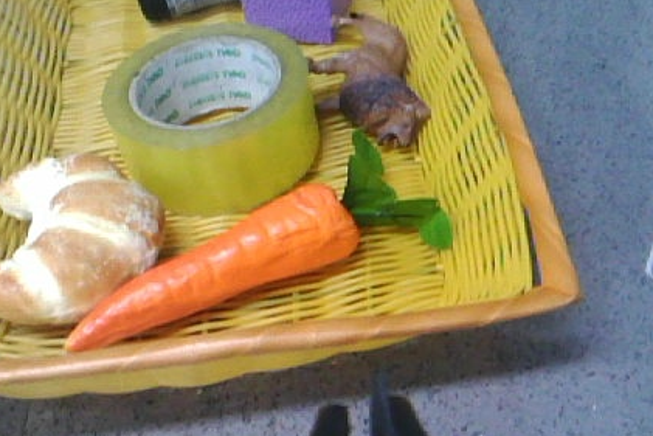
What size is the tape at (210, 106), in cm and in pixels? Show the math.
Physical size ≈ 10.2 cm
Edges: (116, 138), (312, 103)
Size in the image = √((312 - 116)² + (138 - 103)²) = 199 px
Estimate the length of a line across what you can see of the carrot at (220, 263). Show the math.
Physical size ≈ 13.3 cm
Edges: (78, 323), (348, 211)
Size in the image = √((348 - 78)² + (323 - 211)²) = 292 px
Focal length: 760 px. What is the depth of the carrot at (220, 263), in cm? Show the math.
Distance from the camera = focal length · physical size / size in the image = 760 · 13.3 / 292 = 34.6 cm
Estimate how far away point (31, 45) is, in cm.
48.7
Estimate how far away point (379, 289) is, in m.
0.38
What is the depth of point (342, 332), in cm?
28.9
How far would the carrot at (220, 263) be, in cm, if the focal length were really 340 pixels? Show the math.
Distance from the camera = focal length · physical size / size in the image = 340 · 13.3 / 292 = 15.5 cm
